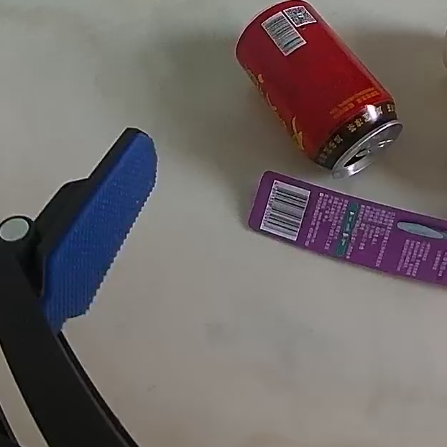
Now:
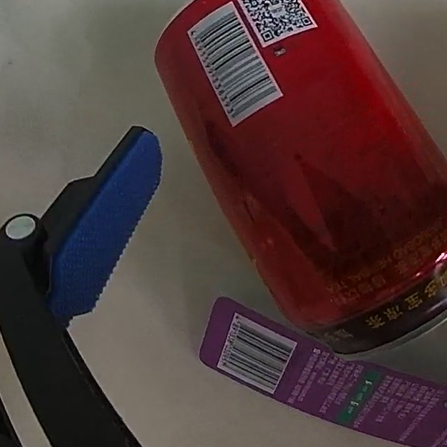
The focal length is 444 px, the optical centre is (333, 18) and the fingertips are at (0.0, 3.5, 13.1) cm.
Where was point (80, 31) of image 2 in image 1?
[159, 54]
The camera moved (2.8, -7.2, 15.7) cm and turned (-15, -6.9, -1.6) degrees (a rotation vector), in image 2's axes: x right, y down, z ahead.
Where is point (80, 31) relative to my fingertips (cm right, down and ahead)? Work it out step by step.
Same point in image 1: (159, 54)
Lens distortion: too large to triangulate
Depth ≈ 19.3 cm
Right of the camera ≈ -12.5 cm
Down from the camera ≈ 0.7 cm
From the fingertips = (right, down, depth) - fingertips = (-12.5, 0.7, 19.3) - (0.0, 3.5, 13.1) = (-12.5, -2.8, 6.2) cm
If I closed now, would that point be between the fingertips? no
